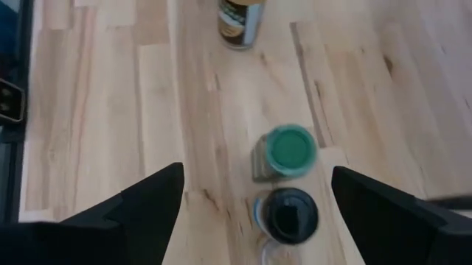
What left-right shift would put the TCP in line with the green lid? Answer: 0.034 metres right
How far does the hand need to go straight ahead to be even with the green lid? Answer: 0.087 metres
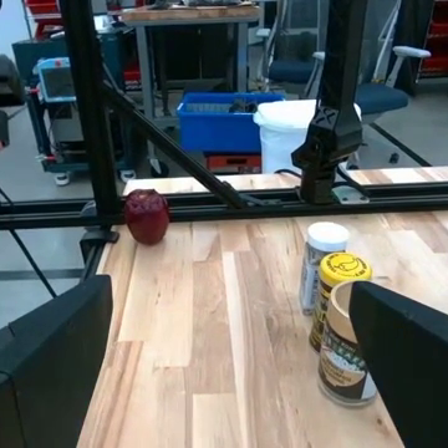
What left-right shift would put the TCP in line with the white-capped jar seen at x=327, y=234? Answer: 0.135 metres right
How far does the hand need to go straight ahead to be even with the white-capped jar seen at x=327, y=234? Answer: 0.323 metres
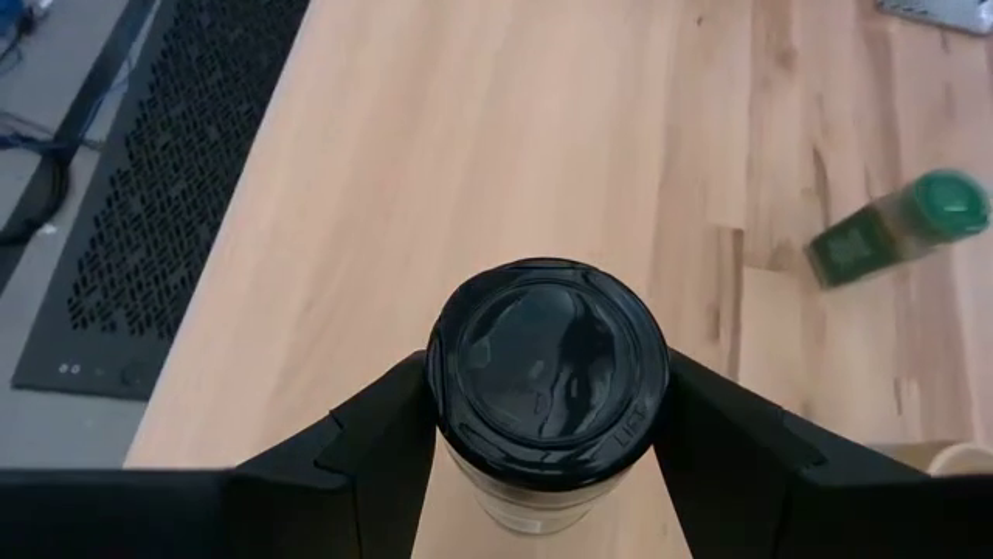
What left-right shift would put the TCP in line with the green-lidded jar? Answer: 0.245 metres right
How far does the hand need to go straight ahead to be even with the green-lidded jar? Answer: 0.194 metres
